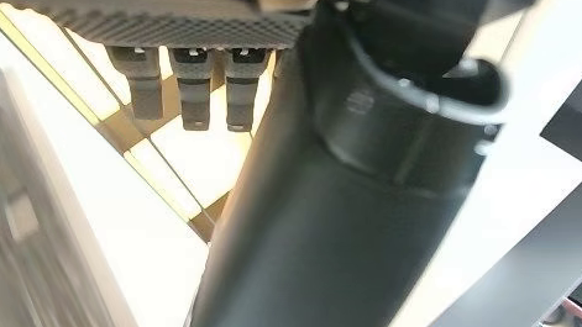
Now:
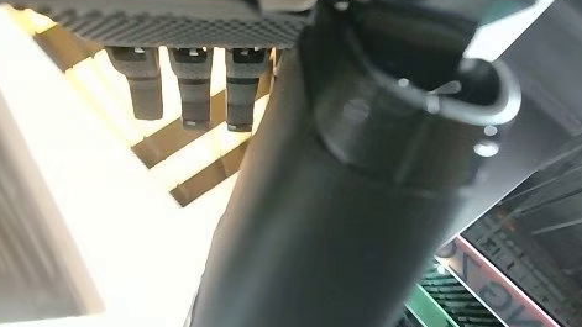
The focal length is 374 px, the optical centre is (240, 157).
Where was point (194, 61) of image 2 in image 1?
on the gripper
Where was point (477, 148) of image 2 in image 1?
on the gripper
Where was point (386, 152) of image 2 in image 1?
on the gripper
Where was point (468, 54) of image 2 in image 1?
on the gripper
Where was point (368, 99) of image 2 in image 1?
on the gripper
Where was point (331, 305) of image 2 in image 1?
on the gripper
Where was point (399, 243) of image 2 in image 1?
on the gripper
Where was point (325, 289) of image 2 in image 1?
on the gripper
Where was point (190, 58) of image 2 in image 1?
on the gripper
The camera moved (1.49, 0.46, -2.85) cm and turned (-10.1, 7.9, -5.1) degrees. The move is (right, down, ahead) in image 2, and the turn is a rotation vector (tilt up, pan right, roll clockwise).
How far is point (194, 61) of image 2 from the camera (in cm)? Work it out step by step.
Same point in image 1: it moves with the camera, so can't triangulate
Estimated depth: about 12.6 cm
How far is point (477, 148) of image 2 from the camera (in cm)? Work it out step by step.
Same point in image 1: it moves with the camera, so can't triangulate
Estimated depth: about 4.8 cm
